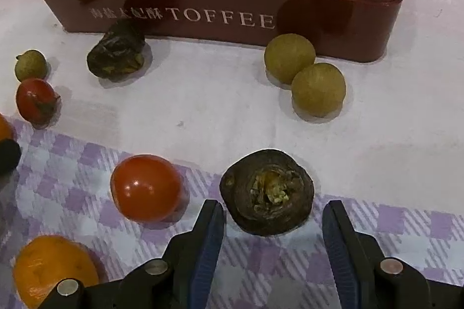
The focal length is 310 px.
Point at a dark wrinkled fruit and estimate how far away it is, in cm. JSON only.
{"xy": [267, 191], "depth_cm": 11.2}
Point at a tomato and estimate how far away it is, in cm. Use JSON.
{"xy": [145, 184], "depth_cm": 11.0}
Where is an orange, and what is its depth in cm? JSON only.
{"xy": [46, 260], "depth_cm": 9.3}
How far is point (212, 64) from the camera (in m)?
0.164
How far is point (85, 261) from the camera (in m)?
0.106
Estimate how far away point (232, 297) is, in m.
0.114
